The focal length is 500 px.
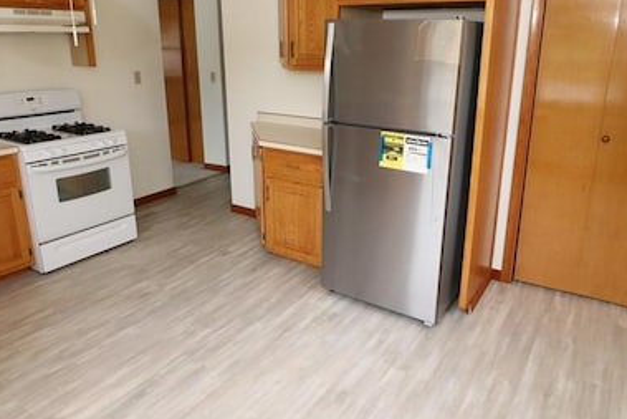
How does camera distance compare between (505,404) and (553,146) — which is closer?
(505,404)

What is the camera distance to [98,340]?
8.71ft

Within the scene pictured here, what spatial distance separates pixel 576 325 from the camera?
2781 mm

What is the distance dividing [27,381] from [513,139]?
2.87m

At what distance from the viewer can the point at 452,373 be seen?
2404mm

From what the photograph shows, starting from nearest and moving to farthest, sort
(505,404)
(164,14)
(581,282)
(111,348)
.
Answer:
(505,404), (111,348), (581,282), (164,14)

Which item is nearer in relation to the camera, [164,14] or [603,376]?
[603,376]

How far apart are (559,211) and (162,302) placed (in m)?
2.46

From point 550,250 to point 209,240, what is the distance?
243cm

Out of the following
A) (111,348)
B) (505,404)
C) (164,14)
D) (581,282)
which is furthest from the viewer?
(164,14)

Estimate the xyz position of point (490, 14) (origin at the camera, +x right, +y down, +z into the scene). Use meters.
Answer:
(0.84, -0.93, 2.33)

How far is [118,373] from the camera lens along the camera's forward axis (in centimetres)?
240

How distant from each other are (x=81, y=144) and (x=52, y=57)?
0.98 metres

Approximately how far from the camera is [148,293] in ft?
10.3

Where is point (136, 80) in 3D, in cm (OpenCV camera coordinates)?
(-159, -116, 441)

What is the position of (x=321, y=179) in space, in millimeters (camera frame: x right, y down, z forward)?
(52, -195, 3171)

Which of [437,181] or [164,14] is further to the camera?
[164,14]

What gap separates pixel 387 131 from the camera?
2581 mm

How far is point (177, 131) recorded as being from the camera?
19.7 feet

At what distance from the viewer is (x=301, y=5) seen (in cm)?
331

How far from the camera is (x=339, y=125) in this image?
9.01 feet

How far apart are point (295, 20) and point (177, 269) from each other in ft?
6.21

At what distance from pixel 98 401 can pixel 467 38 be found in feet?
7.65
